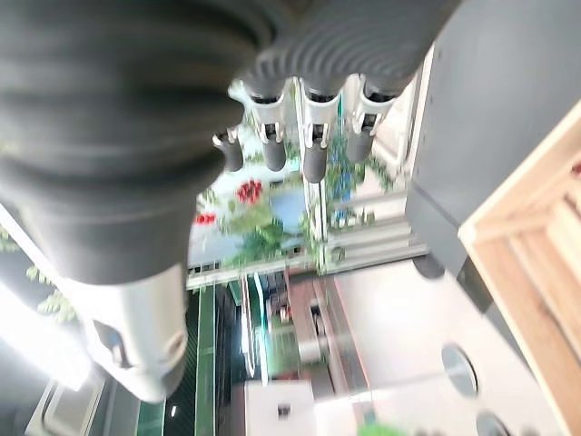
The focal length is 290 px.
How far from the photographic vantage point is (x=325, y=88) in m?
0.11

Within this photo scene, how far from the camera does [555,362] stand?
1.309 feet

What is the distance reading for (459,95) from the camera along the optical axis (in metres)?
0.63

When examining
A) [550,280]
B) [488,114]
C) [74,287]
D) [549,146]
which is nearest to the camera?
[74,287]

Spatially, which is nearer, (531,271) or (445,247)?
(531,271)

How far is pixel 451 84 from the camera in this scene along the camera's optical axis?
649 mm

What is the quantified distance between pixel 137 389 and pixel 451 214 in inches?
31.96

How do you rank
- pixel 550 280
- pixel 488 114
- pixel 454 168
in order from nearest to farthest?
pixel 550 280
pixel 488 114
pixel 454 168

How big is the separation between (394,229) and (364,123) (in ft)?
3.27

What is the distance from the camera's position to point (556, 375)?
15.42 inches

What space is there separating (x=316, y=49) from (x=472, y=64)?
0.69 meters

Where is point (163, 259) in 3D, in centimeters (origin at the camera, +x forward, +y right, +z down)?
(6.5, -2.6, 0.6)

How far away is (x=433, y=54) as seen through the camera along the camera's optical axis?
0.69 metres

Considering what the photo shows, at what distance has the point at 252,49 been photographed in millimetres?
61

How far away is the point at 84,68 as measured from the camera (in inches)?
1.73

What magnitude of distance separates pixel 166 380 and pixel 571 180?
576mm

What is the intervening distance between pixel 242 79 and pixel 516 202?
0.50 metres

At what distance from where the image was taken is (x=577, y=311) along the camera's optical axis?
42.5 centimetres

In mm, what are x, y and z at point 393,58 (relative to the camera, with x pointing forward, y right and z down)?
(81, 33, -49)

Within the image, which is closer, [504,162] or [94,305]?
[94,305]

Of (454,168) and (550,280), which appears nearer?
(550,280)

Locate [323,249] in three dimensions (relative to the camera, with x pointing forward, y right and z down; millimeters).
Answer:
(1043, 171, 64)

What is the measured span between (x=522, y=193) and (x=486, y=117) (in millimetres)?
235
